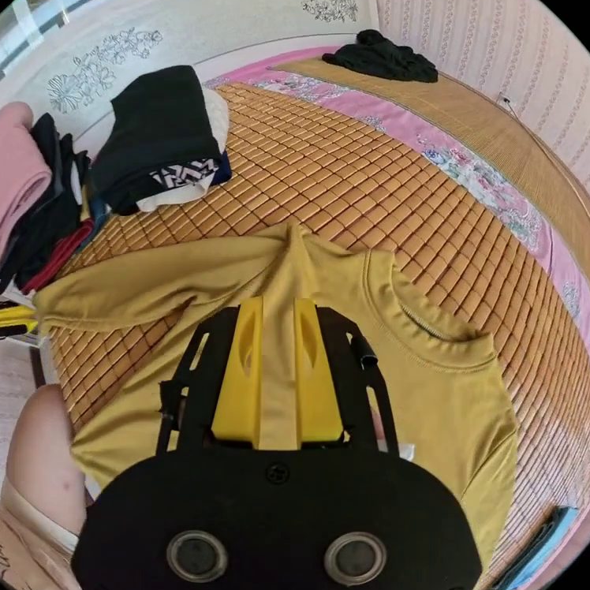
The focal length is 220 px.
Camera-to-point at x=302, y=265 range?
A. 21 in B. 11 in C. 38 in D. 6 in
Answer: B
What distance is the point at x=270, y=293 from the camera at?
A. 3 in B. 1 in C. 5 in D. 11 in
Answer: D
Say which is nearer to the lens: the point at x=141, y=411 or the point at x=453, y=247.
A. the point at x=141, y=411 B. the point at x=453, y=247
Answer: A
Which of the point at x=278, y=488 and the point at x=457, y=338 is at the front, depth-wise?
A. the point at x=457, y=338 B. the point at x=278, y=488
Answer: B
